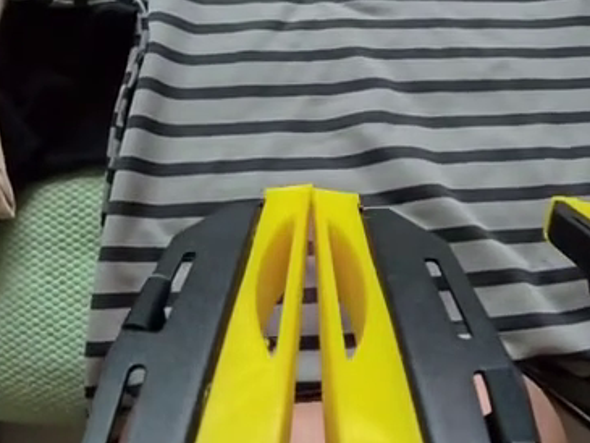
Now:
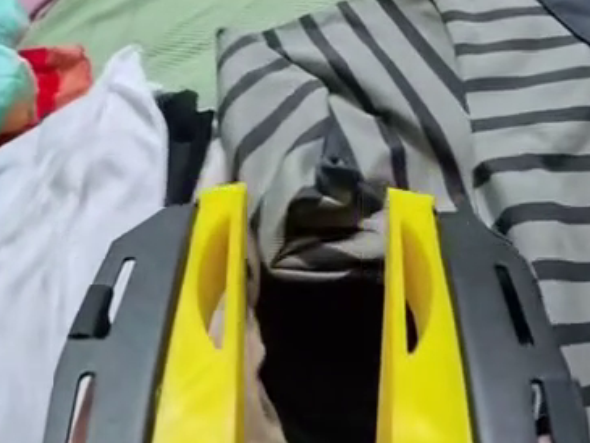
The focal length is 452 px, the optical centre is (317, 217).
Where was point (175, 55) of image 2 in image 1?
out of view
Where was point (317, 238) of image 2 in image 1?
out of view
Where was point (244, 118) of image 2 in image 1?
out of view
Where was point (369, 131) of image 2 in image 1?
out of view
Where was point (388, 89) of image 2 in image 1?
out of view
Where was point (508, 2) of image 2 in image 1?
out of view
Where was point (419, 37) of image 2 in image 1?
out of view
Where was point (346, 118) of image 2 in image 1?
out of view
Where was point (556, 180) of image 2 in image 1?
out of view
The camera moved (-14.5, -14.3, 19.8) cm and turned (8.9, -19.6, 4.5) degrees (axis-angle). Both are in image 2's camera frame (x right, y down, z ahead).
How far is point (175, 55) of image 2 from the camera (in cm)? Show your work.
In image 1: out of view, so can't triangulate
Estimated depth ≈ 46.7 cm
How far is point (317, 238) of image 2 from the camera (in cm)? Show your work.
In image 1: out of view, so can't triangulate
Estimated depth ≈ 21.1 cm
